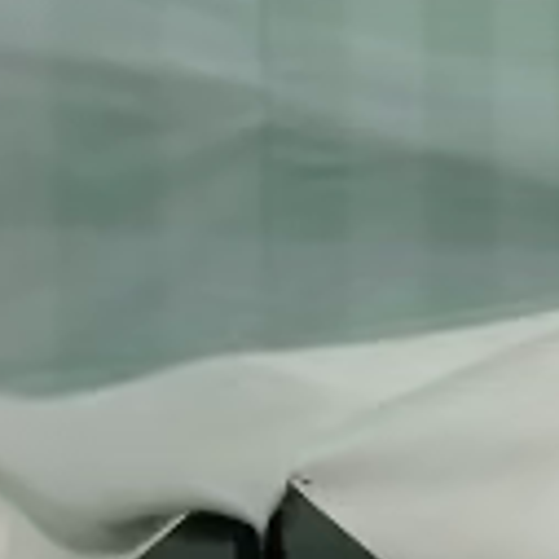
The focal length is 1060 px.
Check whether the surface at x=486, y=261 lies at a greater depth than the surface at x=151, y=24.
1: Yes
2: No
1
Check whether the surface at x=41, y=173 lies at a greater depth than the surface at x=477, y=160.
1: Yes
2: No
2
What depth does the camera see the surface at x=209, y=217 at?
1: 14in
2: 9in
1
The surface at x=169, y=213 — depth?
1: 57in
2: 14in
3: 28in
2
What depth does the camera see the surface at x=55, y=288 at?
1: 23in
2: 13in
2
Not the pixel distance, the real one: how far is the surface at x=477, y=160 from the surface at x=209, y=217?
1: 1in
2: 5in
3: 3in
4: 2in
2
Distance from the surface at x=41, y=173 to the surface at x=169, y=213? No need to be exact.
2in
